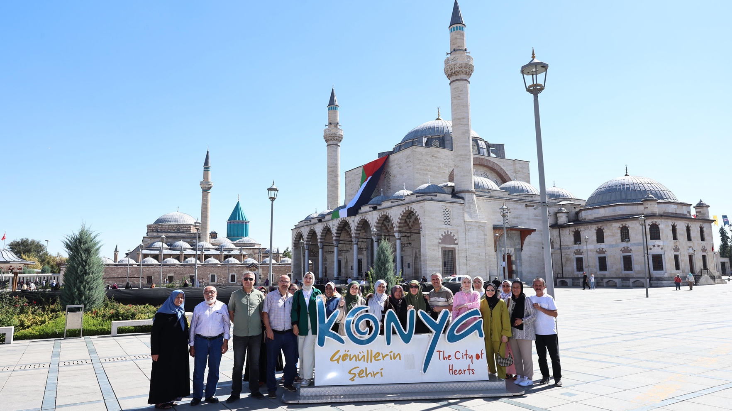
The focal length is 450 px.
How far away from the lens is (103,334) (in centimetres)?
1166

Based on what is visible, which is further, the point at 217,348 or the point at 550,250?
the point at 550,250

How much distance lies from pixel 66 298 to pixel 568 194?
42410 mm

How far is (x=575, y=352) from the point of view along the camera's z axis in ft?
27.0

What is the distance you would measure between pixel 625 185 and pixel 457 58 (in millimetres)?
17810

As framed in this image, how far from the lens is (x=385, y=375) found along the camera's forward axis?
5.84 meters

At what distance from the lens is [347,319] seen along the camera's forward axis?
588cm

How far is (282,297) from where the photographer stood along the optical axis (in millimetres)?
6152

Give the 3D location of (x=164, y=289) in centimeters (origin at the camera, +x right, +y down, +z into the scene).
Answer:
(-692, 287, 1533)

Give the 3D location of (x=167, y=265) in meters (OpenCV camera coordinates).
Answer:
(-18.40, 5.61, 41.53)

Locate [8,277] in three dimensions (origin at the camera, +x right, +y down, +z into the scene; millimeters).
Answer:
(-23417, 4738, 29266)

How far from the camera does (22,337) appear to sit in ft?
35.7

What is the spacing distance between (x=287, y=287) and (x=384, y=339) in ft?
4.88

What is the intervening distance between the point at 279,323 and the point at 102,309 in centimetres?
1001

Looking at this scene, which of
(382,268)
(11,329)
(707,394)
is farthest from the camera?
(382,268)

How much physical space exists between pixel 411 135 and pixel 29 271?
38113 mm

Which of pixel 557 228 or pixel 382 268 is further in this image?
pixel 557 228

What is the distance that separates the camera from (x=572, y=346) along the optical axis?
8.82 metres

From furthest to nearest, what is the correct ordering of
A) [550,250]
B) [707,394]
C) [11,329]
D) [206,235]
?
[206,235] → [11,329] → [550,250] → [707,394]

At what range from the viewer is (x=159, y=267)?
41.1 metres

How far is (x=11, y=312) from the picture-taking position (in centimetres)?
1190

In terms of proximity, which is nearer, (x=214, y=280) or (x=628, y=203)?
(x=628, y=203)

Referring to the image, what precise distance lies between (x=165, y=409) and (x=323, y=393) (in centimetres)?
186
